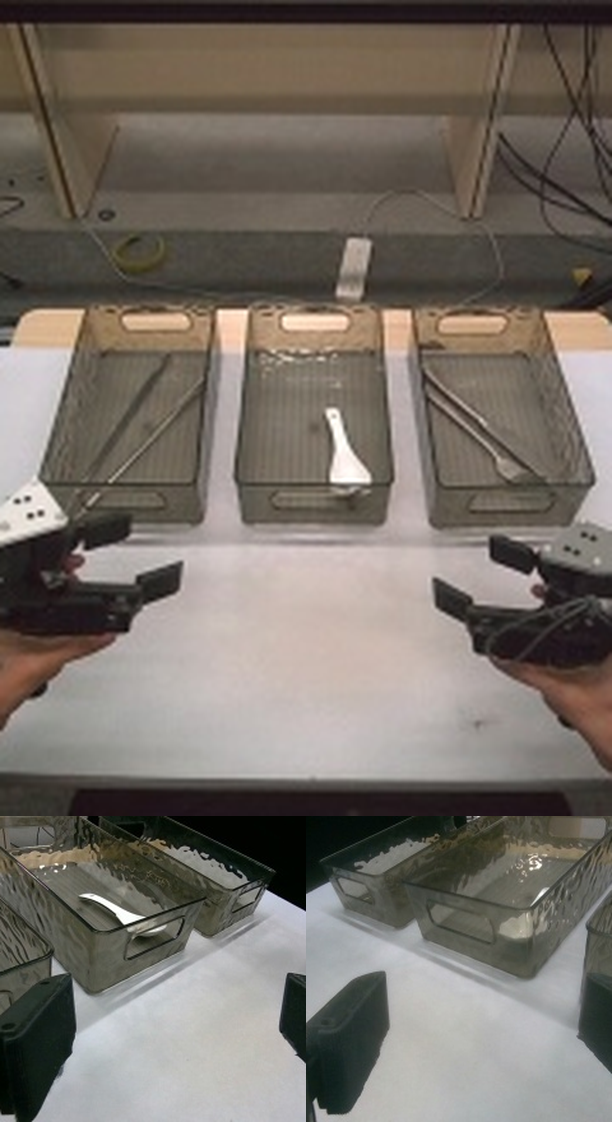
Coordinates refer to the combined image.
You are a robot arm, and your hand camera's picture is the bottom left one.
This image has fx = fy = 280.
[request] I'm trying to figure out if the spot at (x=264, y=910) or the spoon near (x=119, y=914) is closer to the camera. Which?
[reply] The spoon near (x=119, y=914)
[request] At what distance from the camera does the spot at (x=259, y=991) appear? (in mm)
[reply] About 331 mm
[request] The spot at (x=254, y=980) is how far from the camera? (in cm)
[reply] About 34.3 cm
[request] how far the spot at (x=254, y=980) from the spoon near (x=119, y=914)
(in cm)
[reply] About 19.0 cm
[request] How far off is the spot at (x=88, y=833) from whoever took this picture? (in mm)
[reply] About 415 mm
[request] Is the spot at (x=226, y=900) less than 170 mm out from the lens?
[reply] No
